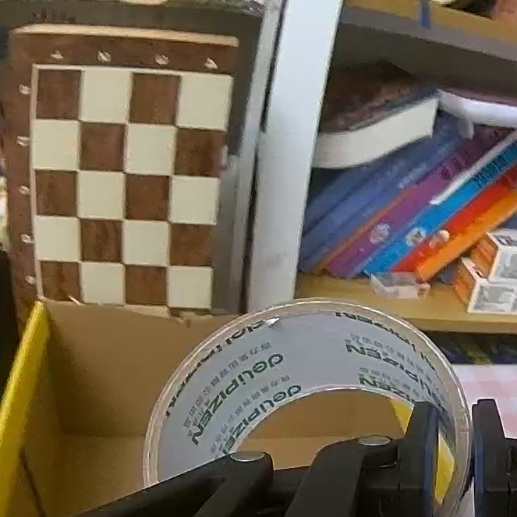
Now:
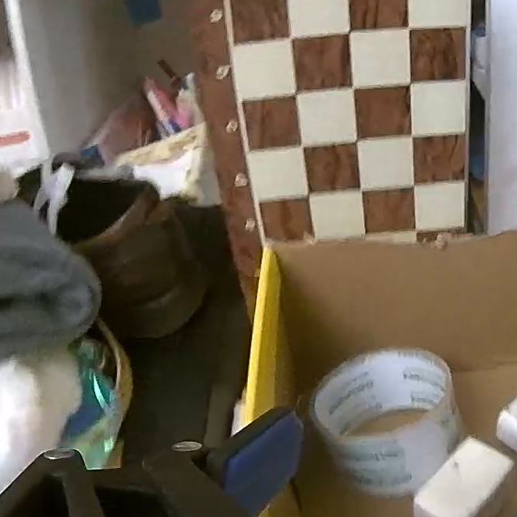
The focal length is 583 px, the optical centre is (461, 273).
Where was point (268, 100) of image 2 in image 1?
[55, 173]
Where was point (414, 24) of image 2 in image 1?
[181, 123]
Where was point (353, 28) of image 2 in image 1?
[131, 120]
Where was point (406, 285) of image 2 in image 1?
[154, 354]
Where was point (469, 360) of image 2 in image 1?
hidden
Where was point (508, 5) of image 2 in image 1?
[285, 108]
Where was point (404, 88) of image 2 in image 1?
[166, 179]
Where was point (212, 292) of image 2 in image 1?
[0, 334]
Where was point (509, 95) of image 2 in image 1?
[276, 190]
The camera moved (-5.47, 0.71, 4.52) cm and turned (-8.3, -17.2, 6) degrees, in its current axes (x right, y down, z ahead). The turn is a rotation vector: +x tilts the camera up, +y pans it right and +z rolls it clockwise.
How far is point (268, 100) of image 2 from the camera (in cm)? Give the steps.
Same point in image 1: (55, 173)
Lens distortion: too large to triangulate
Depth by eye ≈ 28.9 cm
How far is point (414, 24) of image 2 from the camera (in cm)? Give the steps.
Same point in image 1: (181, 123)
Lens distortion: too large to triangulate
Depth by eye ≈ 28.0 cm
